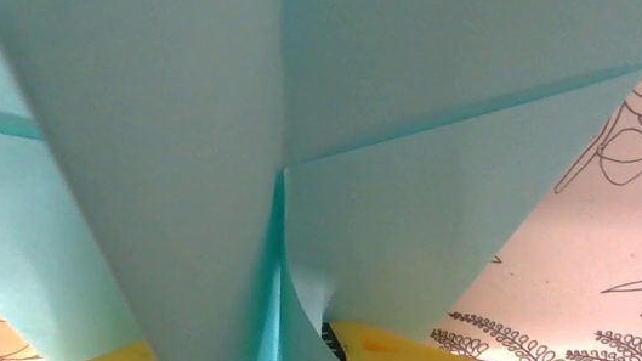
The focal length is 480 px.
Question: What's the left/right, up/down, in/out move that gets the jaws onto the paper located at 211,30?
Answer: left 0.3 inches, up 2.4 inches, back 0.1 inches

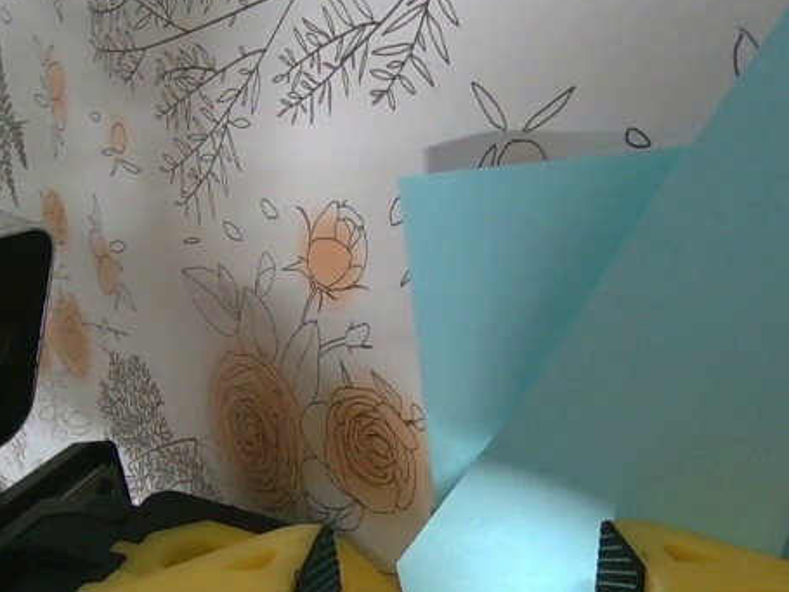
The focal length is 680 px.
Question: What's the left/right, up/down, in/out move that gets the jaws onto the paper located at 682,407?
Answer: right 1.1 inches, up 0.9 inches, forward 0.1 inches

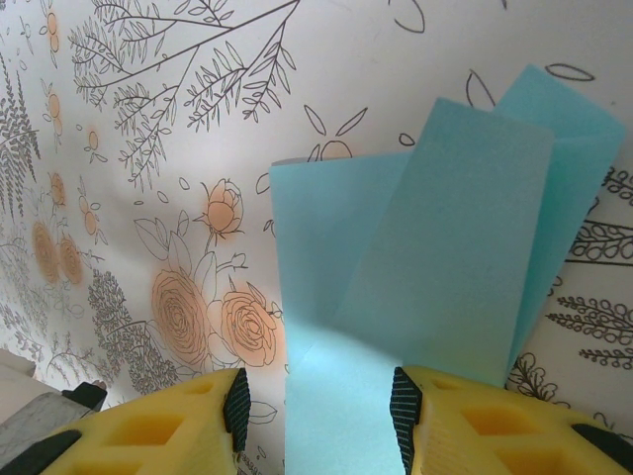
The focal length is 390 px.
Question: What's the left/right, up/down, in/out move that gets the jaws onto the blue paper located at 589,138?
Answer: right 1.7 inches, up 2.4 inches, back 0.3 inches

